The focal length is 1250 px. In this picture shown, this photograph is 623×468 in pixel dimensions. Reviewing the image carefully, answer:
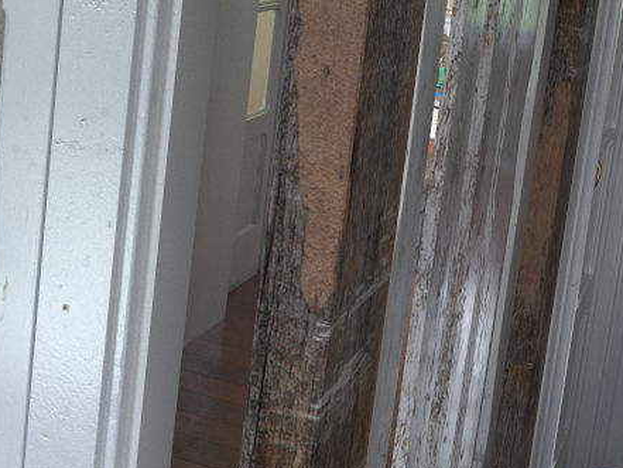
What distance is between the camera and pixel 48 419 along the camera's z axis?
1.53 metres

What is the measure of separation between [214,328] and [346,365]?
3694 mm

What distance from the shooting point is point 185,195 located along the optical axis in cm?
150

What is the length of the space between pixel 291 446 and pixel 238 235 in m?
4.08

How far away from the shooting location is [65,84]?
1414 millimetres

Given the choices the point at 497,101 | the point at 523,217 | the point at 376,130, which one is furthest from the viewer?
the point at 523,217

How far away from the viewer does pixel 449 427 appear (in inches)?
76.3

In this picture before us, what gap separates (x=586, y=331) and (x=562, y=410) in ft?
0.90

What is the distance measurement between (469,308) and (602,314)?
6.59 feet

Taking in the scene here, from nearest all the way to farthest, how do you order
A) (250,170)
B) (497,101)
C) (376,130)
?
(376,130), (497,101), (250,170)

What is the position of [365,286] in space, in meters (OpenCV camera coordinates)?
(0.05, 0.05, 1.15)

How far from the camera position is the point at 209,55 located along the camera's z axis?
4.84ft

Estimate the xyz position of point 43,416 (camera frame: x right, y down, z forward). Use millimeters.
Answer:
(-319, 214, 1529)

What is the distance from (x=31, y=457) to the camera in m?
1.55

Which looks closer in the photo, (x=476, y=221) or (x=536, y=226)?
(x=476, y=221)

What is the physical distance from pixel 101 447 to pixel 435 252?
474 mm

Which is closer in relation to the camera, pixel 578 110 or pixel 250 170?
pixel 578 110

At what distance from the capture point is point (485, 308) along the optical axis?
204 centimetres

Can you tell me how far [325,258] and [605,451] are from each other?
126 inches

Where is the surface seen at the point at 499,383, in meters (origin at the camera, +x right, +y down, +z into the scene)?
(0.34, 0.27, 2.33)

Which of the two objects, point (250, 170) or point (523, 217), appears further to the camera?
point (250, 170)

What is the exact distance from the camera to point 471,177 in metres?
1.76

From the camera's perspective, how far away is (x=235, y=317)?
495cm
